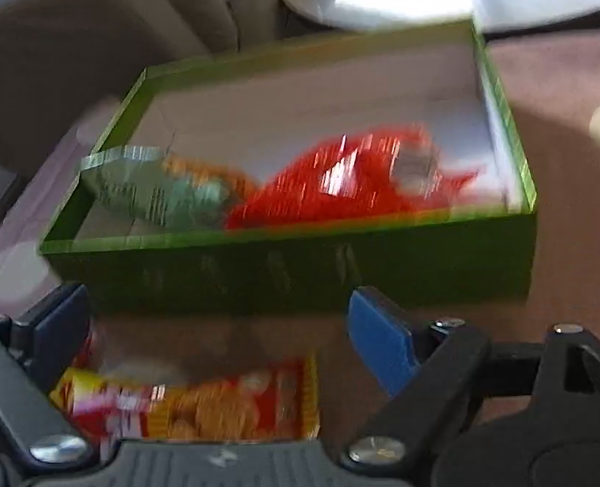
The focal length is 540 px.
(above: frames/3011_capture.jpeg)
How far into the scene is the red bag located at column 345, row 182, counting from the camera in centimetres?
27.0

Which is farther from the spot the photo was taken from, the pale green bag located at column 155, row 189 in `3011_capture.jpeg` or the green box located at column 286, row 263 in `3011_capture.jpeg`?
pale green bag

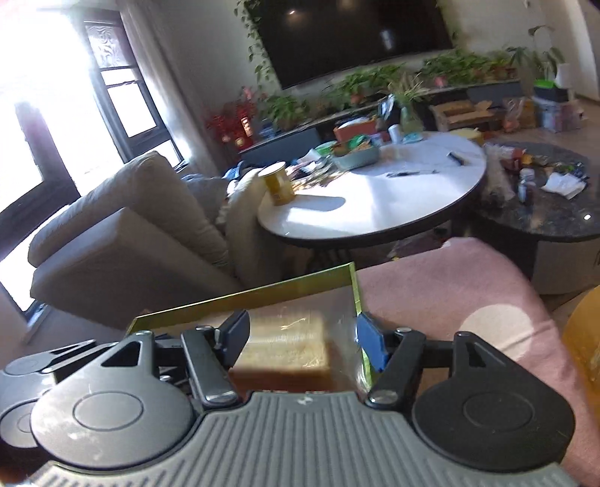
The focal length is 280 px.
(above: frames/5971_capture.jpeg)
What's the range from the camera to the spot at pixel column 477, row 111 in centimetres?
166.2

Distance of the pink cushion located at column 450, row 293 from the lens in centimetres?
25.4

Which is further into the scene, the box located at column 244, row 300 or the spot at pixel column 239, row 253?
spot at pixel column 239, row 253

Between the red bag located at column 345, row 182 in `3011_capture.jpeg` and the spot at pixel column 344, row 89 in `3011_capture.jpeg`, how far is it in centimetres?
17.1

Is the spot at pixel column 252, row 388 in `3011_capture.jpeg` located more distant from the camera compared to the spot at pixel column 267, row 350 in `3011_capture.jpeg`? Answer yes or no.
No

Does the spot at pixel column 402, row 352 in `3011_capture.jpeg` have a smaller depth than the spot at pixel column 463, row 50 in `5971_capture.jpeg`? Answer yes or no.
Yes

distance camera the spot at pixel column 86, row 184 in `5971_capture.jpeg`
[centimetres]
121.8

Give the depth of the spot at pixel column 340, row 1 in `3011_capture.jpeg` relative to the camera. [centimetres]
84.4

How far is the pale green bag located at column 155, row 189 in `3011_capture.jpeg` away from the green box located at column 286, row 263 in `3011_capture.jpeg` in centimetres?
10.3

